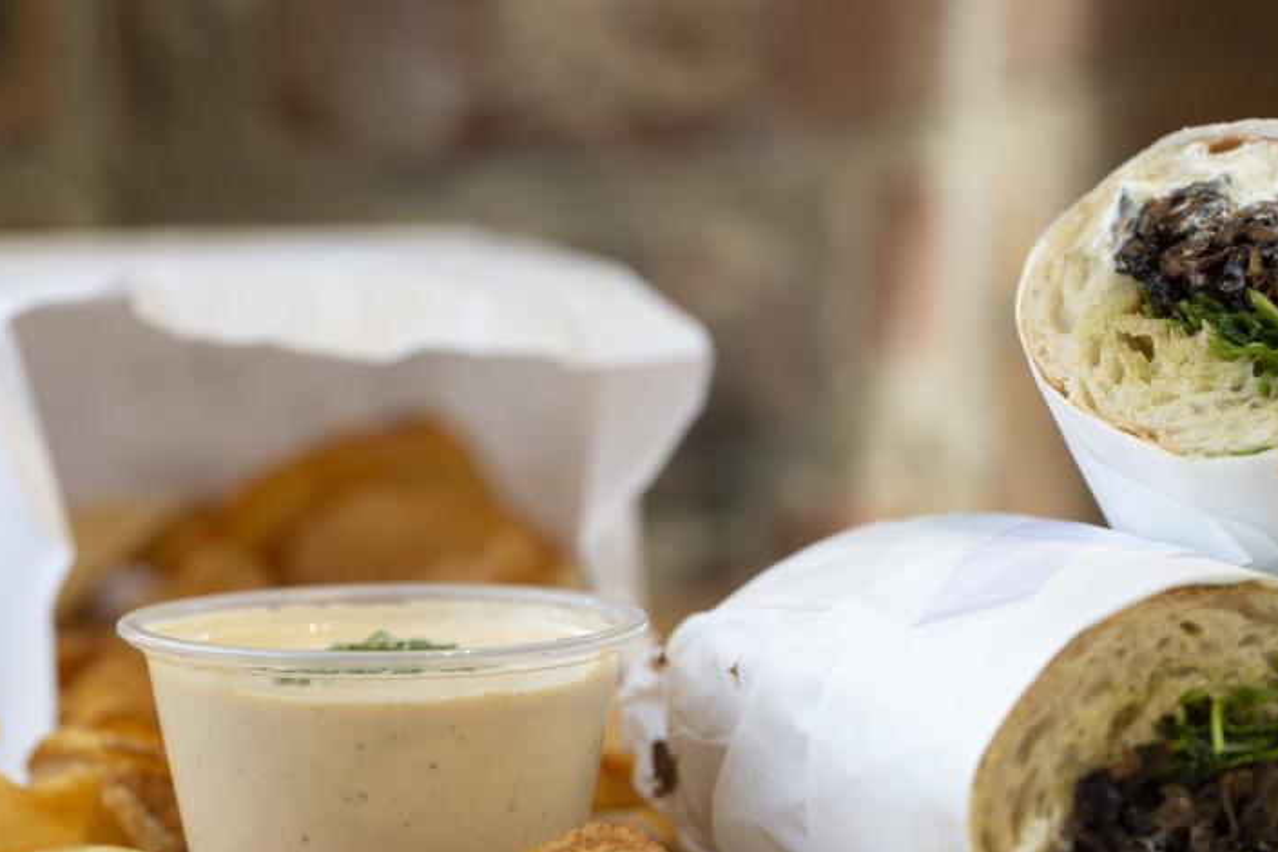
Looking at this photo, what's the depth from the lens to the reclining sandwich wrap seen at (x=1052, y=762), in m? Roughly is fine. Approx. 0.43 m
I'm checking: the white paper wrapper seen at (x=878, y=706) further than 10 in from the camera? Yep
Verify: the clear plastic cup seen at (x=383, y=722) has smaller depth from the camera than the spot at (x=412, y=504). Yep
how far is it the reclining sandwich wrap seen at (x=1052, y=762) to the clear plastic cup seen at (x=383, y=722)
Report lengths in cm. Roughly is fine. Approx. 10 cm
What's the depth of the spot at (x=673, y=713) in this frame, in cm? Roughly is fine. Approx. 51 cm
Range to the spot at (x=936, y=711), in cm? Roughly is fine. Approx. 44 cm
